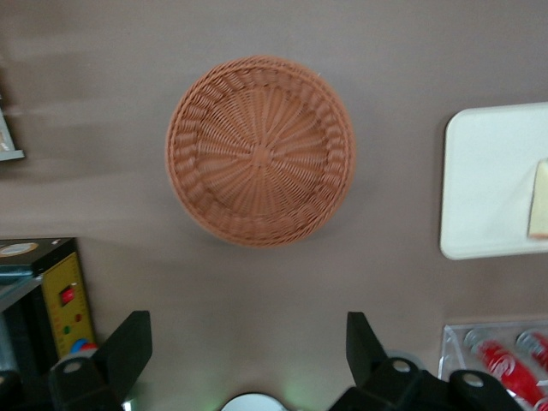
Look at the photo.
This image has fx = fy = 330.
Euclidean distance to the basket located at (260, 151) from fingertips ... 417 mm
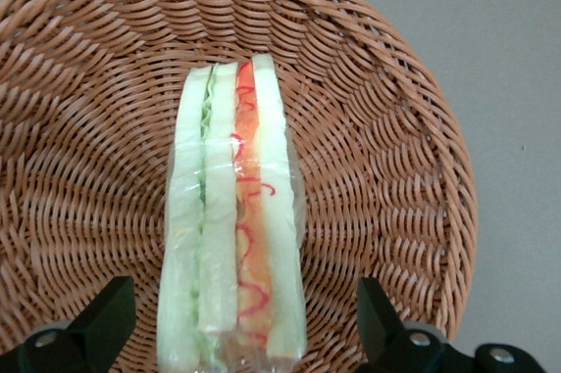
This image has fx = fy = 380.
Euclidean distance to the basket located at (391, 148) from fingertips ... 113 mm
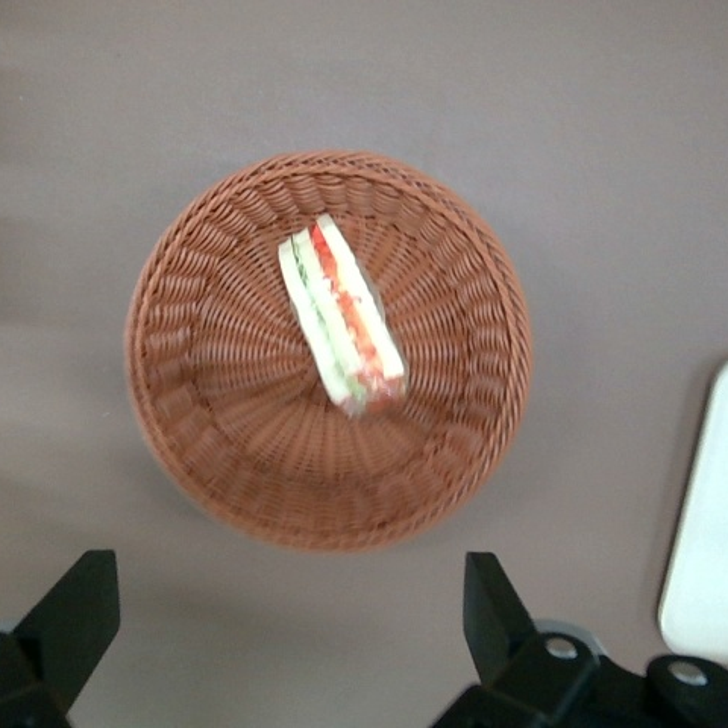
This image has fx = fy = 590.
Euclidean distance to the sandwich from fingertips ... 227 mm
